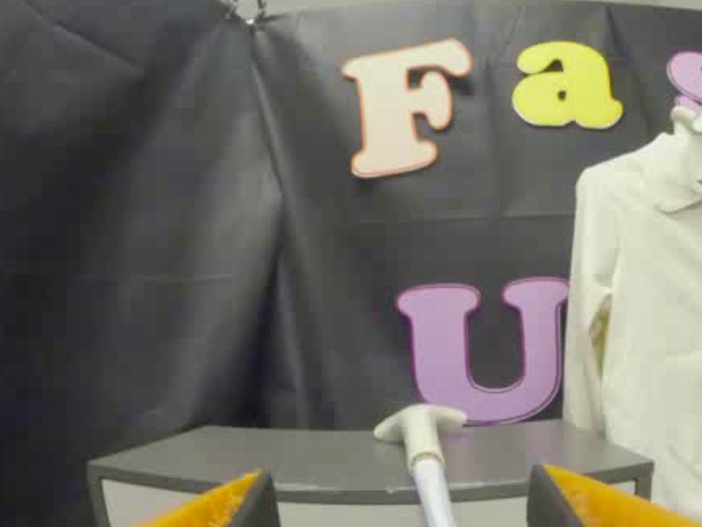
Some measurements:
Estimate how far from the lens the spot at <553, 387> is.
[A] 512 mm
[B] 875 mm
[B] 875 mm
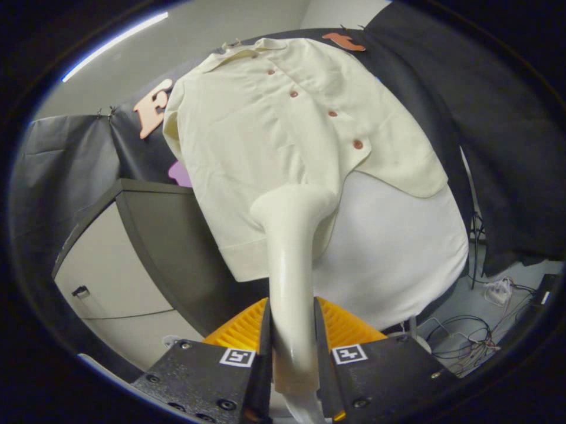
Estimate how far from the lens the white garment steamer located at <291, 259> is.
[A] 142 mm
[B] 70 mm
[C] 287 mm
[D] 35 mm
[A] 142 mm
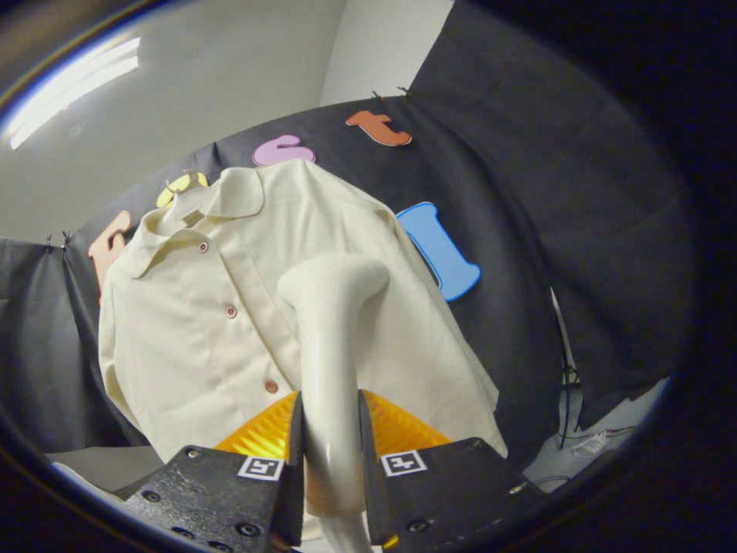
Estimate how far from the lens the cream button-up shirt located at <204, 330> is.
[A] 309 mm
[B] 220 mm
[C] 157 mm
[B] 220 mm
